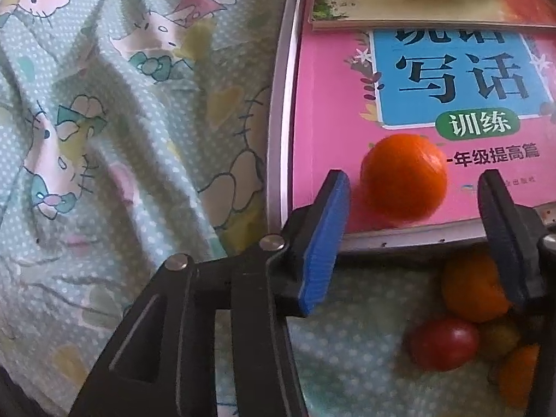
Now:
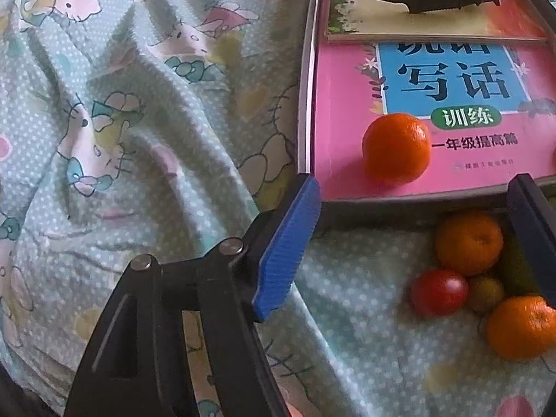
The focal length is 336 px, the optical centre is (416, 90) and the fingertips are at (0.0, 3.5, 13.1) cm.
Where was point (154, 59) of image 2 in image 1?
[115, 57]
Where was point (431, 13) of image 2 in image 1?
out of view
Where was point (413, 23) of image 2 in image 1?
[414, 7]
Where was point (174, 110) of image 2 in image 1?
[132, 120]
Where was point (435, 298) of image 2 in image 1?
[439, 349]
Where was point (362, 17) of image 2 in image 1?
out of view
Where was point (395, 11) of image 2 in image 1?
out of view
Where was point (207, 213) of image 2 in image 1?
[167, 251]
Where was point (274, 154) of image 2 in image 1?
[244, 176]
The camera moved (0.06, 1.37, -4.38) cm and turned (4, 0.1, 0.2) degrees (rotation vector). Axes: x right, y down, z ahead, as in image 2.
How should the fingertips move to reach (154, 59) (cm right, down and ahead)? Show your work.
Same point in image 1: (115, 57)
Lens distortion: too large to triangulate
Estimated depth ≈ 20.0 cm
Right of the camera ≈ -20.3 cm
Down from the camera ≈ -2.4 cm
Offset = (right, down, depth) − fingertips = (-20.3, -2.4, 20.0) − (0.0, 3.5, 13.1) = (-20.3, -5.9, 6.9) cm
Between the fingers? no
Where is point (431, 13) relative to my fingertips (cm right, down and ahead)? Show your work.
Same point in image 1: out of view, so can't triangulate
Estimated depth ≈ 30.3 cm
Right of the camera ≈ 1.4 cm
Down from the camera ≈ -7.1 cm
Offset = (right, down, depth) − fingertips = (1.4, -7.1, 30.3) − (0.0, 3.5, 13.1) = (1.4, -10.6, 17.2) cm
Between the fingers? no
